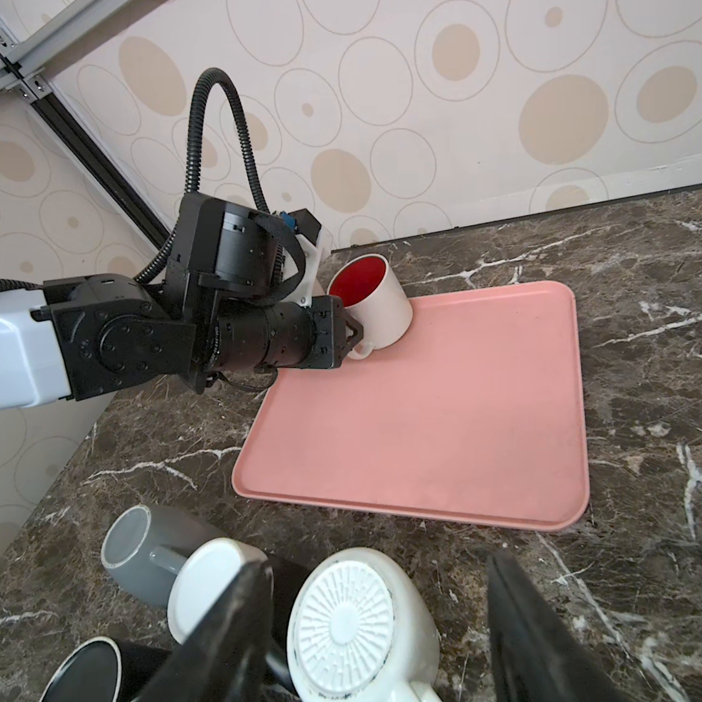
Operator: When the white mug seen at (388, 322) and the grey mug seen at (154, 537) are slid together sideways, which edge of the grey mug seen at (154, 537) makes contact, right or left?
Robot: right
Operator: Someone faces the lens and wants the grey mug seen at (154, 537). Starting from the white mug seen at (388, 322), which way should they reach, their right or left?
Robot: right
Operator: If the black mug seen at (97, 681) is the target, is a leftward correction in the camera view the wrong move?
Robot: no
